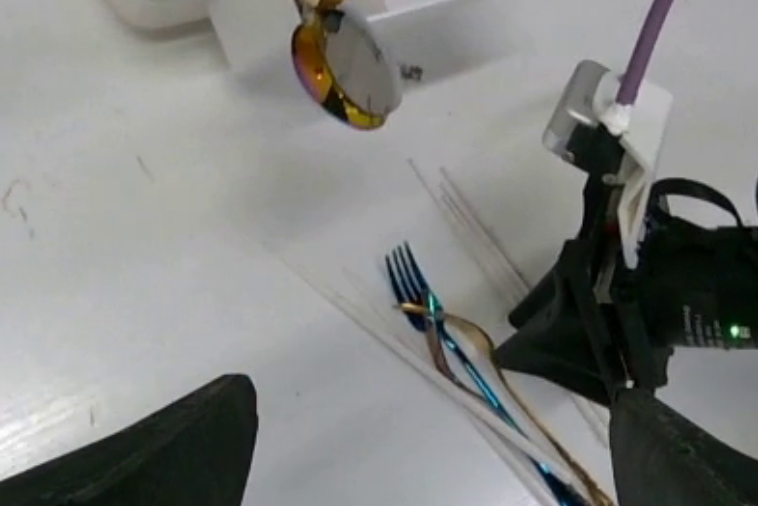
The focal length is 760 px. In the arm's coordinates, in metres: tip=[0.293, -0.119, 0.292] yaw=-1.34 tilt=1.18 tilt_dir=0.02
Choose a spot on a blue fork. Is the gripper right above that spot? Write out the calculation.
Blue fork: pixel (409, 284)
Spot straight below the gripper: (207, 458)
Offset right in the image ≈ 0.110 m
Offset up in the image ≈ 0.107 m
Image right, in the arm's axes = (cos(yaw), sin(yaw)) = (cos(-1.34), sin(-1.34)) = (0.229, -0.973)
Image up, in the arm's axes = (-sin(yaw), cos(yaw)) = (0.973, 0.229)
Move = offset right × image right + offset up × image up = 0.110 × (0.229, -0.973) + 0.107 × (0.973, 0.229) = (0.129, -0.083) m
New position = tip + move = (0.293, -0.119) + (0.129, -0.083) = (0.422, -0.202) m
Distance to move = √(0.129² + (-0.083)²) = 0.153 m
Lined up (within 0.02 m)? 0.153 ≥ 0.02, so no
